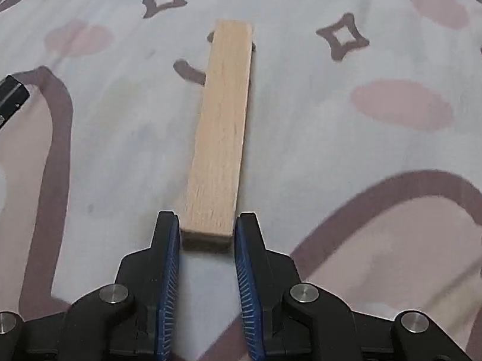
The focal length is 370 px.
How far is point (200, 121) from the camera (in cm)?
13.3
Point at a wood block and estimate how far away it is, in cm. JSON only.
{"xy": [209, 204], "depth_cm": 11.8}
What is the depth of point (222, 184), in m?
0.12
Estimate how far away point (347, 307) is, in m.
0.07
